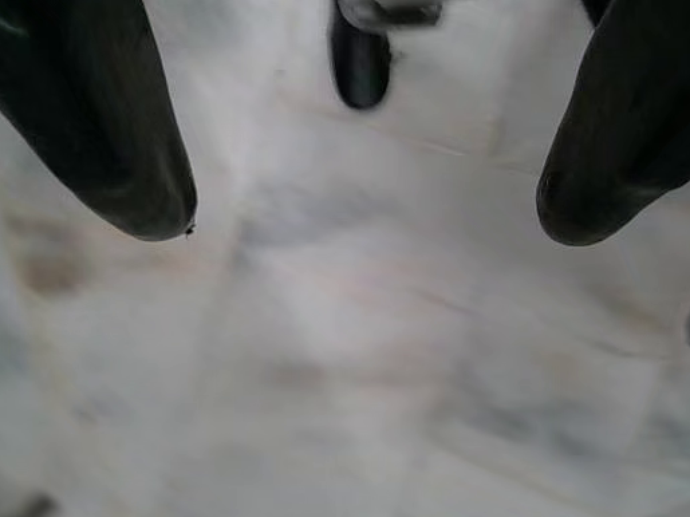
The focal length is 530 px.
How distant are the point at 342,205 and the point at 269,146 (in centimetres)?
10.7

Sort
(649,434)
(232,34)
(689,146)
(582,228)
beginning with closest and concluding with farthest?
(689,146), (582,228), (232,34), (649,434)

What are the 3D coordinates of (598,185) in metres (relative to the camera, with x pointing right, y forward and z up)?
(0.040, 0.083, 0.011)

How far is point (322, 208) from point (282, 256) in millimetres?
76

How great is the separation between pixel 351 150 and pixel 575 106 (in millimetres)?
547

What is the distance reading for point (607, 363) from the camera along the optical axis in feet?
2.335

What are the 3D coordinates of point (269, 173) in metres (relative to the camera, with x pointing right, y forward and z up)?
(-0.087, 0.627, 0.099)

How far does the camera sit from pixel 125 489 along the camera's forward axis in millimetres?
755

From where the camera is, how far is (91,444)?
757 millimetres

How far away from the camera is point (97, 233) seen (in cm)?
65.7

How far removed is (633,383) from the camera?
28.21 inches

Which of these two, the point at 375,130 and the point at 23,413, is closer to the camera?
the point at 375,130

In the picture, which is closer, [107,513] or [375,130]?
[375,130]

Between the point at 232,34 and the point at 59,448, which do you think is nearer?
the point at 232,34

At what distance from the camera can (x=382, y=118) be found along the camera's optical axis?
0.615 metres

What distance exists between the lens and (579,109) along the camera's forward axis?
8.4 cm

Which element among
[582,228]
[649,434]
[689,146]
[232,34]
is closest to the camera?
[689,146]

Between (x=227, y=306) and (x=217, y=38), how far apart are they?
1.013ft

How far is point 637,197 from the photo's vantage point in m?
0.079

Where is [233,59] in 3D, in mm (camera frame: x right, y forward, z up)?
(-123, 598, 221)

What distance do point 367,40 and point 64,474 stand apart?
28.33 inches

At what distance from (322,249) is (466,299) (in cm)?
19.3

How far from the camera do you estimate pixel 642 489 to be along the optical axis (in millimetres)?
729
